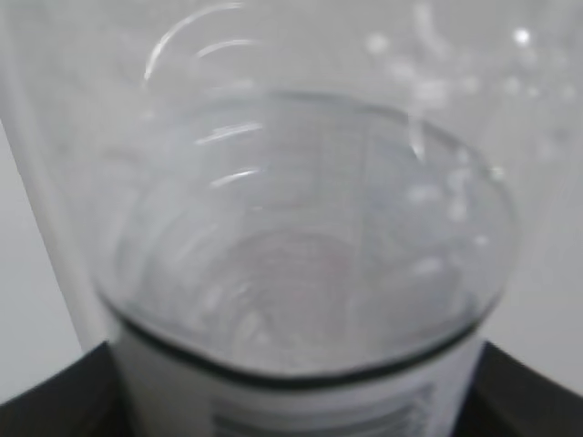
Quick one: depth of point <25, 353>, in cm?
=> Maybe 39.2 cm.
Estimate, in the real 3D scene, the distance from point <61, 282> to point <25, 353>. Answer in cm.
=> Estimated: 9.7 cm.
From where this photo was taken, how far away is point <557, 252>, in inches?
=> Depth: 13.6 in.
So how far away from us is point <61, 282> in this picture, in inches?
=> Its depth is about 18.8 in.
